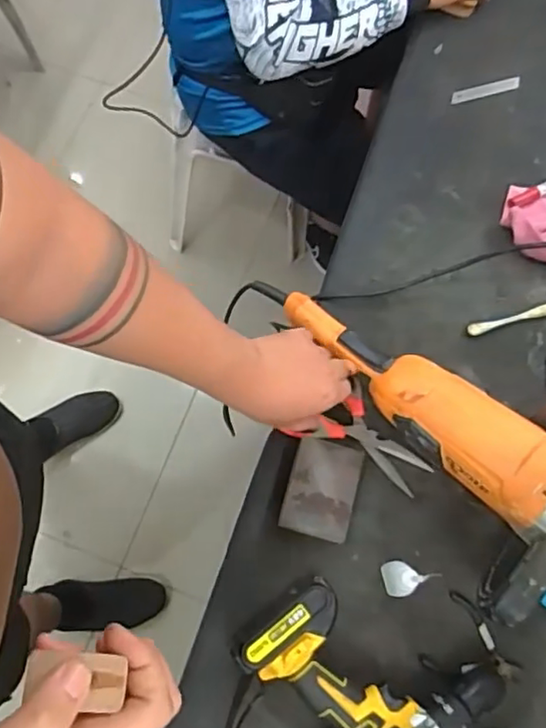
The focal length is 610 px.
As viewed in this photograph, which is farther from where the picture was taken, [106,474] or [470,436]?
[106,474]

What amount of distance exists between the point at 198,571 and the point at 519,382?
0.870 metres

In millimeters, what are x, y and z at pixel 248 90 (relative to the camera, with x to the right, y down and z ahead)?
(-44, -462, 1046)

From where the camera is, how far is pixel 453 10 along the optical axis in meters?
0.909

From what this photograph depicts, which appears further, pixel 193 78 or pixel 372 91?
pixel 372 91

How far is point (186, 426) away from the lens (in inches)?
56.99

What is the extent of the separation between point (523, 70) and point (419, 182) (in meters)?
0.247

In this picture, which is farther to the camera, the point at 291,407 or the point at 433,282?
the point at 433,282

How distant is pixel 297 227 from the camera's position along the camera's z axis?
1565 mm

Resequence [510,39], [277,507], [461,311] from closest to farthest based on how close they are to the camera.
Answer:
[277,507], [461,311], [510,39]

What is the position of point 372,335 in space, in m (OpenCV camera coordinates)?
(0.118, -0.034, 0.749)

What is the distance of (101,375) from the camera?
56.69 inches

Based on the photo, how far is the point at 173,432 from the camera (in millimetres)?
1441

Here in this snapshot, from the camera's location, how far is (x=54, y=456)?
1.356 meters

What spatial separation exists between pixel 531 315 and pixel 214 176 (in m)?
1.039

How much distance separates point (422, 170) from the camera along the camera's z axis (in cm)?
82.7

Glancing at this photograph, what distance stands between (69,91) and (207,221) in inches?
24.16

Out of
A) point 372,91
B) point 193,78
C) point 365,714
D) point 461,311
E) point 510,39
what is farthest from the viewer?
point 372,91

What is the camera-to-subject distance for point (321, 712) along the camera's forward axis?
564 mm

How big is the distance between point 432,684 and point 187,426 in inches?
36.88

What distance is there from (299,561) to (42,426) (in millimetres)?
913

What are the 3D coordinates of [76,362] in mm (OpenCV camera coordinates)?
(-473, -2, 1429)

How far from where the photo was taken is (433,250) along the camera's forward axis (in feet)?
2.600
